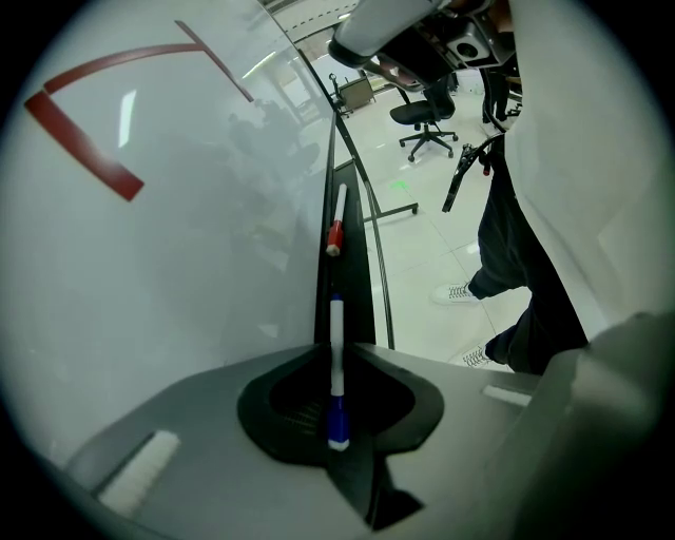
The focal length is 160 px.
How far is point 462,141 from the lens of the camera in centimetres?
126.2

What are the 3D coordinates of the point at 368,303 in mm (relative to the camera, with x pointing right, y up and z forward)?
(25, -30, 128)

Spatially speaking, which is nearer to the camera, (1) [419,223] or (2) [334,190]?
(2) [334,190]

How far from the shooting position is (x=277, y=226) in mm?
108

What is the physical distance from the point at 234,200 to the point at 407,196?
1.490 m

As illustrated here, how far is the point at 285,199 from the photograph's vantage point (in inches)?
4.80

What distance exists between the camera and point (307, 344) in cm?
10.7

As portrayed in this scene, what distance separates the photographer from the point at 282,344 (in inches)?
3.40

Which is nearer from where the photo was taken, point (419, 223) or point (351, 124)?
point (419, 223)

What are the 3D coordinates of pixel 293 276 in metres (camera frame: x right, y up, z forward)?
(-0.033, -0.007, 0.112)

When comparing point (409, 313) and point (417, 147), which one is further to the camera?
point (417, 147)

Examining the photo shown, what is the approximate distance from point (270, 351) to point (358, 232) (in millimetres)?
134

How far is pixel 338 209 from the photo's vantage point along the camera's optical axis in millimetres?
182

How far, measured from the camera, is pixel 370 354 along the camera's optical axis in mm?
85

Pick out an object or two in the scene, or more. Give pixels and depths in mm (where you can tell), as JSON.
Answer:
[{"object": "red cap", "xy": [334, 227], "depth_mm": 169}, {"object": "black tray", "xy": [350, 284], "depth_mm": 142}, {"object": "blue cap", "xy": [338, 423]}, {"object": "whiteboard", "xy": [178, 263]}]

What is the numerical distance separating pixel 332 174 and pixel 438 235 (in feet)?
3.526

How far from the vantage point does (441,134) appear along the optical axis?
4.199ft

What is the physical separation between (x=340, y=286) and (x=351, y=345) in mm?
58
